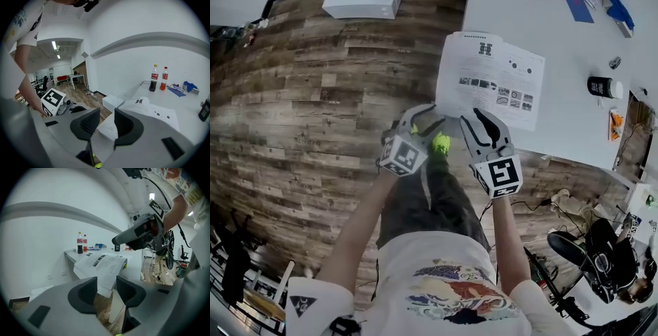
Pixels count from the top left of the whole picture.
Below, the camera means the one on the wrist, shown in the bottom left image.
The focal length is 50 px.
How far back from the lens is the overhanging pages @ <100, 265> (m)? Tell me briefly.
Depth: 0.20 m.
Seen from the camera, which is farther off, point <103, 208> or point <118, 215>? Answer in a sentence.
Point <118, 215> is farther.
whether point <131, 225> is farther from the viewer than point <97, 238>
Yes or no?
Yes
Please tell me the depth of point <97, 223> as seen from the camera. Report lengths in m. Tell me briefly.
1.22 m from the camera.
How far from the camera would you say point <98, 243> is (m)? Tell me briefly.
Roughly 1.34 m from the viewpoint.
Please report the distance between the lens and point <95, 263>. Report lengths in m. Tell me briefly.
Somewhere near 0.21 m.
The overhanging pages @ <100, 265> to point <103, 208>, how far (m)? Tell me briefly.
roughly 1.55 m
